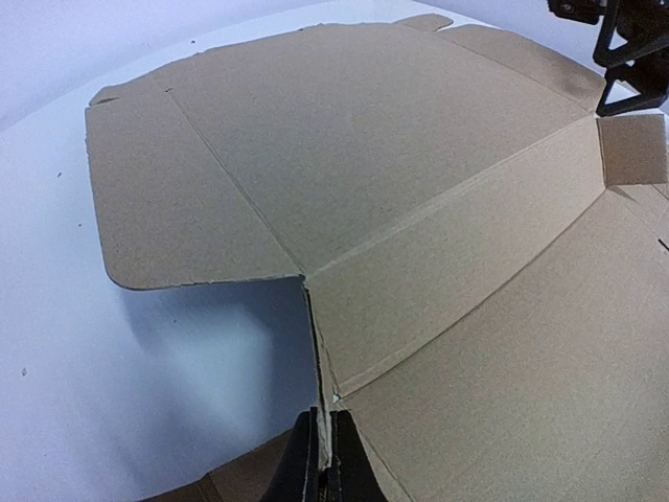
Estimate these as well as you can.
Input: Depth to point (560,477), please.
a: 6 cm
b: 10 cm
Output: b: 10 cm
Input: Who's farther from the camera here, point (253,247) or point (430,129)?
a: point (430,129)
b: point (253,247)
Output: a: point (430,129)
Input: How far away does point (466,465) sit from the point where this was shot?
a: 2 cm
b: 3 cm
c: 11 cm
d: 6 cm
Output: c: 11 cm
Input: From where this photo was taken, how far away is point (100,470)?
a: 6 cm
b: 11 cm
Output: b: 11 cm
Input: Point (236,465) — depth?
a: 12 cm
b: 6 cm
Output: a: 12 cm
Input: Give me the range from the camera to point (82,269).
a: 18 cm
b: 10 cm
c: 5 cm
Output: a: 18 cm
